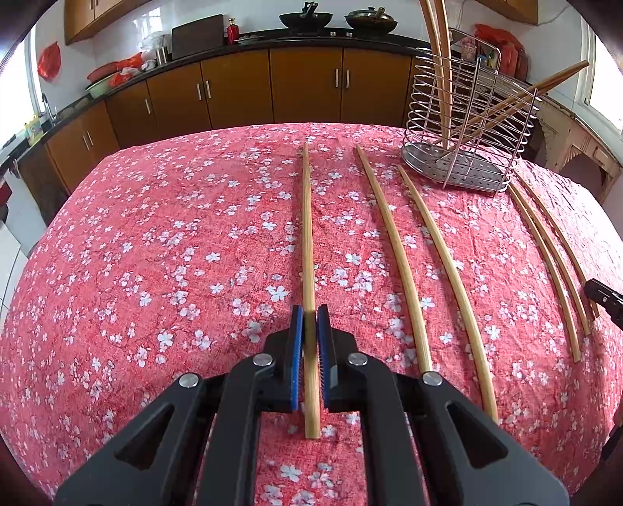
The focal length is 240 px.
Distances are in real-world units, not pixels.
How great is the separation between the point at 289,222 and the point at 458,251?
0.132 meters

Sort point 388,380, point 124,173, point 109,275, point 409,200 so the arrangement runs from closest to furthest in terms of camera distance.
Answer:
point 388,380 → point 109,275 → point 409,200 → point 124,173

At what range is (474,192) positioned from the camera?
20.8 centimetres

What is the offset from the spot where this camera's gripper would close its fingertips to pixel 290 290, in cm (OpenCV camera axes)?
(-1.2, -1.3, 1.0)

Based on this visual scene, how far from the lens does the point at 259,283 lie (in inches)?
5.63

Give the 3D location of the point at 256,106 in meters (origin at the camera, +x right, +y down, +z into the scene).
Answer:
(-0.302, -0.805, 1.124)

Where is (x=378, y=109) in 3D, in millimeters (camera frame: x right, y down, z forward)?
(383, -808, 1147)

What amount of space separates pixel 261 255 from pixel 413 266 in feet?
0.332

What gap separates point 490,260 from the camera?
15.2cm

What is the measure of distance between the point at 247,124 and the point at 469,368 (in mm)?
1442

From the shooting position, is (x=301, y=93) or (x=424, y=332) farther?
(x=301, y=93)

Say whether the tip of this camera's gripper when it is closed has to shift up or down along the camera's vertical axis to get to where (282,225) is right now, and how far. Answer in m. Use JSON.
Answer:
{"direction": "up", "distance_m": 0.055}

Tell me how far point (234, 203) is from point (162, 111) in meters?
1.444

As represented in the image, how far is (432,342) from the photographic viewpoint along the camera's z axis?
0.382 ft

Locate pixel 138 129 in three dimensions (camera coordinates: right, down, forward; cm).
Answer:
(-111.9, -80.7, 110.7)

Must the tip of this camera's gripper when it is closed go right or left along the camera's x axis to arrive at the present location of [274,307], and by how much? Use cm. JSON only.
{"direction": "left", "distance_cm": 2.0}

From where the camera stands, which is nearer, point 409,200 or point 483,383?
point 483,383

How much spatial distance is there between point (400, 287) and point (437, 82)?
7.30 inches

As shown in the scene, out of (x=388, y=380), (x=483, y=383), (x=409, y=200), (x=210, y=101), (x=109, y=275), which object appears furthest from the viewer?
(x=210, y=101)

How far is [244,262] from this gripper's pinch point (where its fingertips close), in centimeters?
5.6

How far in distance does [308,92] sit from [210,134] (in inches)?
41.03

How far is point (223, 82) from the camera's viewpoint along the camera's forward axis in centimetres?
98.5

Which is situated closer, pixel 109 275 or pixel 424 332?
pixel 424 332

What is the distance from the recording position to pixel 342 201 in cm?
19.2

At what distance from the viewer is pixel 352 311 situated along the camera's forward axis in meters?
0.131

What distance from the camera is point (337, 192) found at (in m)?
0.199

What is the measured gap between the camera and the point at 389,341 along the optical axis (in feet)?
0.390
